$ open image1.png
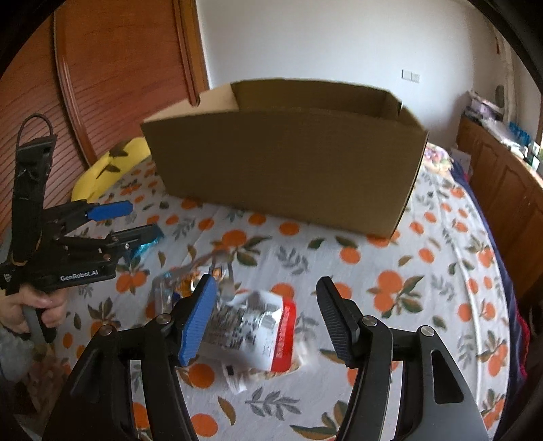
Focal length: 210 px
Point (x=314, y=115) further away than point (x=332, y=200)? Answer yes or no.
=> No.
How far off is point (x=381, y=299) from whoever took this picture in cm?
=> ~15.2 centimetres.
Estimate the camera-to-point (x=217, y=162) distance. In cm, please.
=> ~20.5 centimetres.
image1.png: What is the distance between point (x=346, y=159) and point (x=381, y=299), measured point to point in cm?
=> ~12.1 centimetres.
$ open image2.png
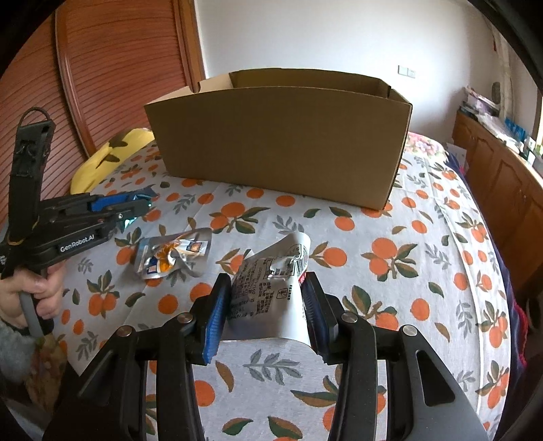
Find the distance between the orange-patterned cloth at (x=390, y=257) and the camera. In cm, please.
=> ~16.6 centimetres.
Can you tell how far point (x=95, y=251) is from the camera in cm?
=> ~19.8 centimetres.
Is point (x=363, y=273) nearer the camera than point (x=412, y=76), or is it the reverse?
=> Point (x=363, y=273).
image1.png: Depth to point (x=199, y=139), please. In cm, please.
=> ~19.0 centimetres.
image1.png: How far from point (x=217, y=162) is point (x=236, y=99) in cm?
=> ~24.9 centimetres.
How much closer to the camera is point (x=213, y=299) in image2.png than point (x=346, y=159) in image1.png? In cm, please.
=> 6.5 centimetres.
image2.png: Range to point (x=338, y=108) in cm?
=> ~14.5 centimetres.
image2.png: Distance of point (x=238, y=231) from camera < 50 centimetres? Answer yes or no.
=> Yes.
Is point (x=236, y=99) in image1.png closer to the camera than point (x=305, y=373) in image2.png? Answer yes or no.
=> No.
